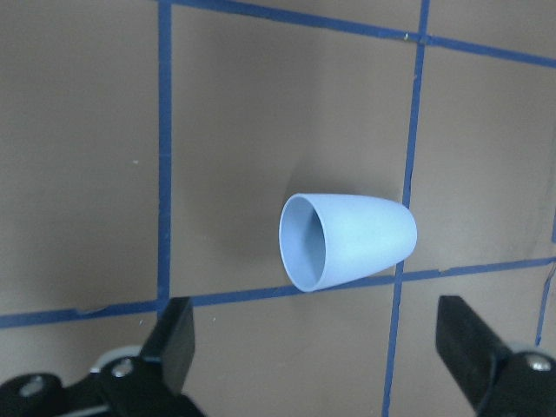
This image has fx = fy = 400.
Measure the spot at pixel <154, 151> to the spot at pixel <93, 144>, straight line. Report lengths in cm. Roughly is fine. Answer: 4 centimeters
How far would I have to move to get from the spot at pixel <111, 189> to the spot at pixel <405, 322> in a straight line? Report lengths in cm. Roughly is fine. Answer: 31 centimeters
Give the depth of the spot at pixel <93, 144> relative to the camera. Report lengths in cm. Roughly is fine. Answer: 28 centimeters
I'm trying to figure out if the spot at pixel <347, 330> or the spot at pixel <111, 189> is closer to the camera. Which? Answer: The spot at pixel <111, 189>
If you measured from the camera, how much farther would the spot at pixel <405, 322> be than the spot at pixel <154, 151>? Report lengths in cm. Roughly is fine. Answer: 12 centimeters
